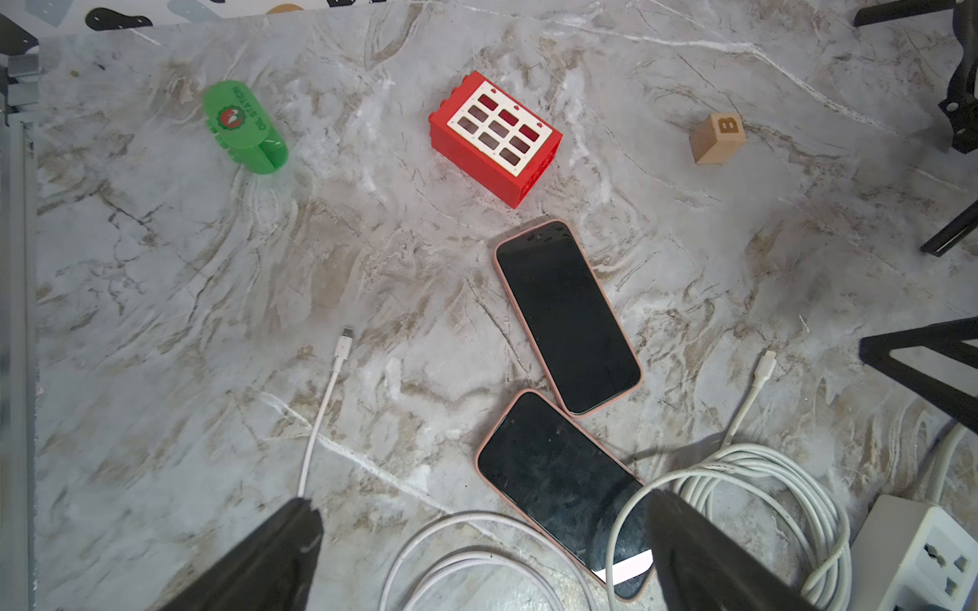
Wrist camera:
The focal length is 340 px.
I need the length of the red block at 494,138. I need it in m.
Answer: 0.101m
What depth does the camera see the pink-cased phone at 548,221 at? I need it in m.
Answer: 0.296m
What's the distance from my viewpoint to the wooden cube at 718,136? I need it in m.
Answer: 0.310m
